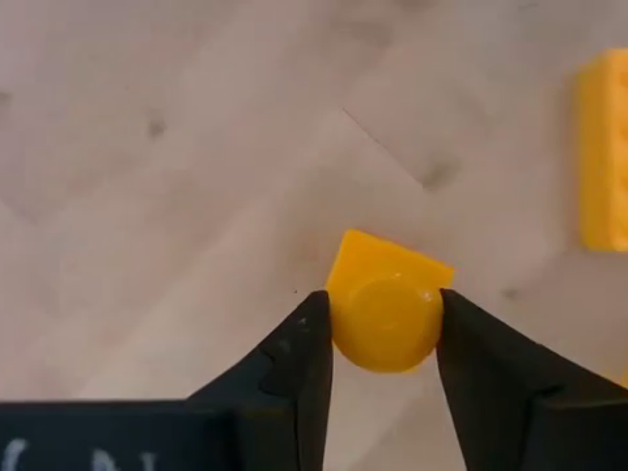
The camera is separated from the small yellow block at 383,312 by 9.3 centimetres.
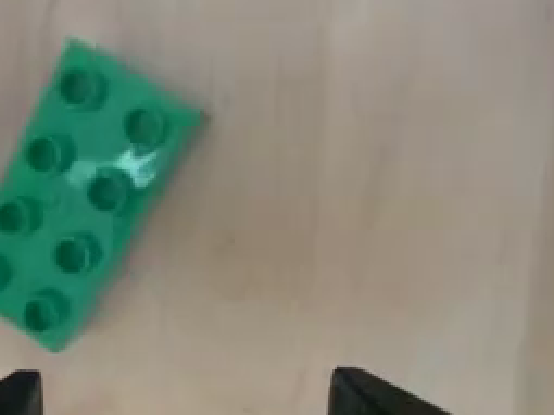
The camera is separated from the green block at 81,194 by 14.4 centimetres.
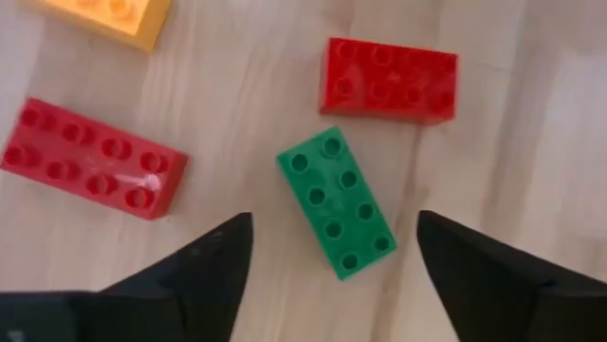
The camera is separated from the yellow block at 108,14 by 12.5 centimetres.
